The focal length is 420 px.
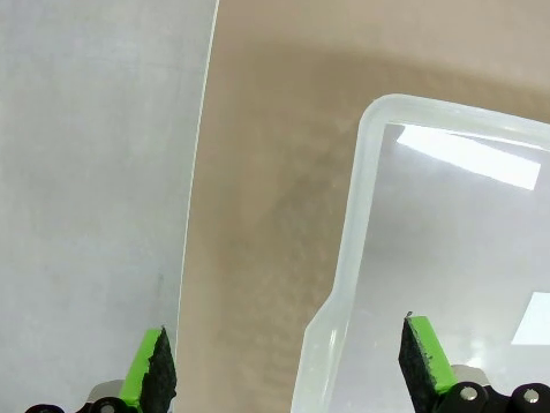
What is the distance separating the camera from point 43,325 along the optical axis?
1.376m

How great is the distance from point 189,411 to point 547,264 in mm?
229

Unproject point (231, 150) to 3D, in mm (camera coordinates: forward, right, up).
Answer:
(183, -19, 25)

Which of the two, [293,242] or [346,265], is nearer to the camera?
[346,265]

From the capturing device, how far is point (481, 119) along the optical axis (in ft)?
0.335

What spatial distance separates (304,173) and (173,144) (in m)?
0.957

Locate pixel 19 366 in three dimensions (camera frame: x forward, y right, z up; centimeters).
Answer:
(148.9, -111.5, -69.7)

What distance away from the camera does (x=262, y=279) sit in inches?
8.01

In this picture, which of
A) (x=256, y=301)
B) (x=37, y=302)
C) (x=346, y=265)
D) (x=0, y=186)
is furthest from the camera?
(x=37, y=302)

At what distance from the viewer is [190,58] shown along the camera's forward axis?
39.41 inches

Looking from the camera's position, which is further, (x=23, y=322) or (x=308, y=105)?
(x=23, y=322)

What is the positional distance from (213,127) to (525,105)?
0.142 meters

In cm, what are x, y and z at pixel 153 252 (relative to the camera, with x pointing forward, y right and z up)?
(120.3, -36.0, -13.5)

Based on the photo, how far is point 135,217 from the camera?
3.844ft

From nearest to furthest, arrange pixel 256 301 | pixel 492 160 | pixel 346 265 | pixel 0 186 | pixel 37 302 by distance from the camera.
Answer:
pixel 346 265 < pixel 492 160 < pixel 256 301 < pixel 0 186 < pixel 37 302

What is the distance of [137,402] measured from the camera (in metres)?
0.101

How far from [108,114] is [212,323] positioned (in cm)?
100.8

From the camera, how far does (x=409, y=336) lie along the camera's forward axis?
13.1cm

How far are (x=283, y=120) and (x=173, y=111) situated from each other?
941mm

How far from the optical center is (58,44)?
1.017 meters

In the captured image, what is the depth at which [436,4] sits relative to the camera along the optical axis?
153 millimetres

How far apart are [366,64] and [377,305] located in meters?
0.116

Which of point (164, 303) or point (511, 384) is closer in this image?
point (511, 384)
